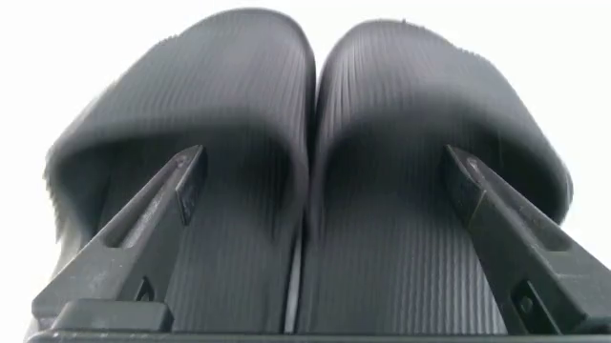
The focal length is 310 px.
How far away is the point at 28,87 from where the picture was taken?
0.25m

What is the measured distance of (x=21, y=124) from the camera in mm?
238

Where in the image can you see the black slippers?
[310,143]

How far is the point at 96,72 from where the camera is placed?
0.821 feet

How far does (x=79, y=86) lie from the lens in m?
0.26

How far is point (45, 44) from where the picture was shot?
0.23m

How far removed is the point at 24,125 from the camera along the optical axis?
238mm

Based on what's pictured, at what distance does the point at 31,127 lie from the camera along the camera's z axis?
238 mm

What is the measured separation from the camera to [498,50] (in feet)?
0.83
